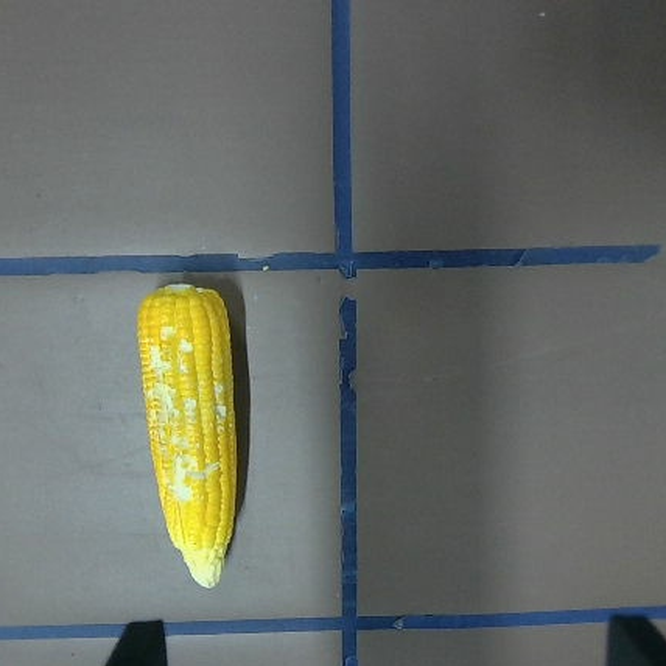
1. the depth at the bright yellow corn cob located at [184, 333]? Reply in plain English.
The bright yellow corn cob located at [184, 333] sits 380 millimeters from the camera.
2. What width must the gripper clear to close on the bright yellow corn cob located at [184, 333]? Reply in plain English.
The bright yellow corn cob located at [184, 333] measures 47 millimeters across.
